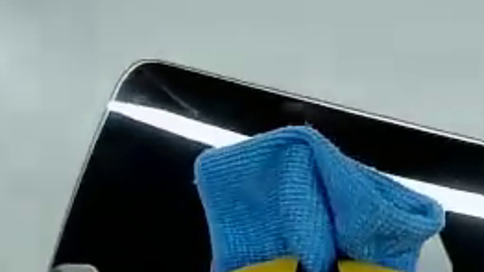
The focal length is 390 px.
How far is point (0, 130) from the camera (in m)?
0.20
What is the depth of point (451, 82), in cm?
14.8
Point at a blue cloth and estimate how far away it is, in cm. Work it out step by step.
Location: (281, 193)
Edge pixels: (308, 128), (330, 267)
Apparent size = sqrt((330 - 308)^2 + (267 - 128)^2) = 141 px
Actual size ≈ 4.1 cm
Distance = focal length * actual size / apparent size = 390 * 4.1 / 141 = 11.3 cm
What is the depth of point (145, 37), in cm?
19.5
